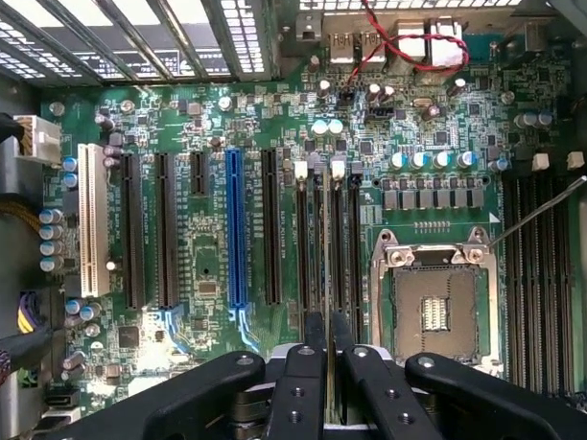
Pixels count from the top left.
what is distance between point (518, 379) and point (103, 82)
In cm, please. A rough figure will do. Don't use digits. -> thirty-one centimetres
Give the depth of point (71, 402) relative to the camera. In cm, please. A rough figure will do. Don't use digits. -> twenty-two centimetres
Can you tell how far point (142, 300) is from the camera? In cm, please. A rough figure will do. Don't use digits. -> twenty-two centimetres
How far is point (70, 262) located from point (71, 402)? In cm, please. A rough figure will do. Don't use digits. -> eight centimetres
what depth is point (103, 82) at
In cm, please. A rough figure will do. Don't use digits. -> twenty-two centimetres
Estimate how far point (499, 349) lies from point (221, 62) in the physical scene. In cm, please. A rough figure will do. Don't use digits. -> twenty-three centimetres
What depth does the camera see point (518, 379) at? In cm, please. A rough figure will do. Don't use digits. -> twenty-two centimetres
